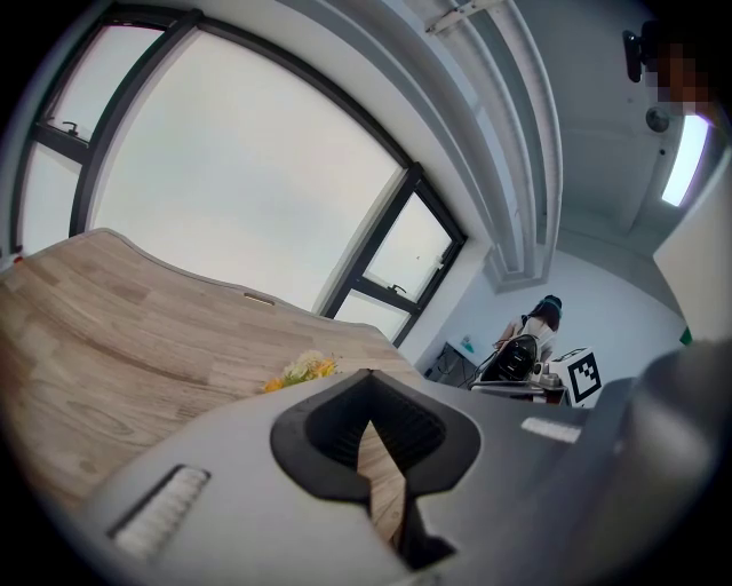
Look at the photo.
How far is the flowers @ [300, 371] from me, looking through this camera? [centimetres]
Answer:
I'd say 31.9 centimetres.
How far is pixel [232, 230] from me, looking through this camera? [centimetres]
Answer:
I'd say 73.1 centimetres.
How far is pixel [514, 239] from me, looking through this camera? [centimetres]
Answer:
I'd say 137.5 centimetres.
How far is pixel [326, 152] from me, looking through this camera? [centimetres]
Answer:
I'd say 79.0 centimetres.
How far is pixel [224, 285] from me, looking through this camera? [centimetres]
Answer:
I'd say 51.1 centimetres.
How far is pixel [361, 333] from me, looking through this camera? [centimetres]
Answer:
I'd say 83.9 centimetres.
